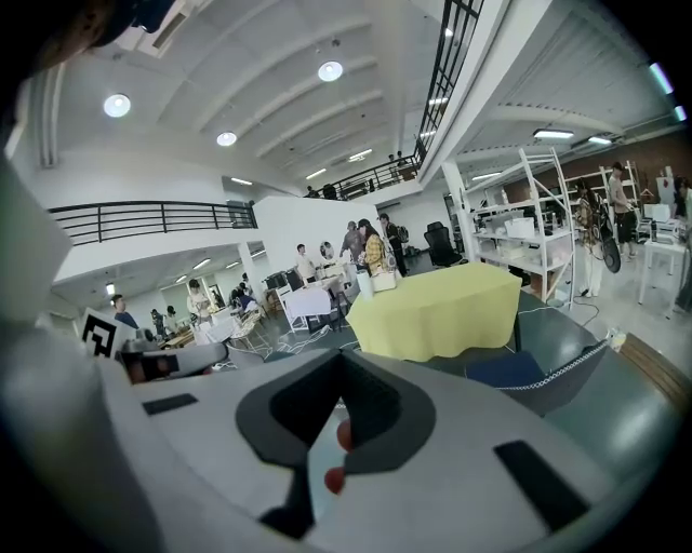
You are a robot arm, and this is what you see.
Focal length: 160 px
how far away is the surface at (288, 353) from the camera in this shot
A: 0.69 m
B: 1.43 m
B
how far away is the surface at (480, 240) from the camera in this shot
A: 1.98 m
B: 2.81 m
B
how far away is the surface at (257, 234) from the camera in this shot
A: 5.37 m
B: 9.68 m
A
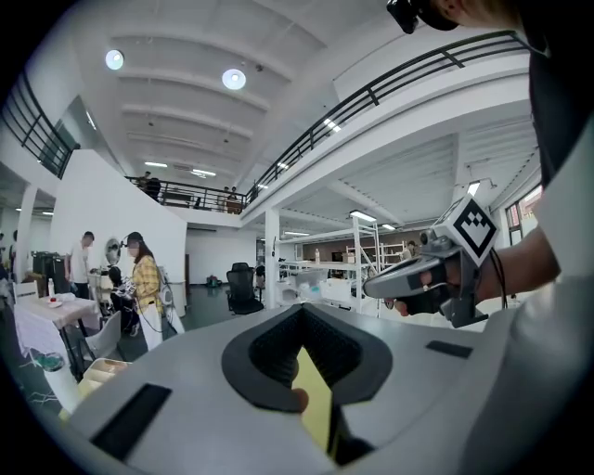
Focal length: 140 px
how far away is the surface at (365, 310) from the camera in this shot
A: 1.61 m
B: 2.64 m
A
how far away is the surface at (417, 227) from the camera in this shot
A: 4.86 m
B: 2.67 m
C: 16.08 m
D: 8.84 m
A
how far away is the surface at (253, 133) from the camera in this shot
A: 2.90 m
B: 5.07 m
B
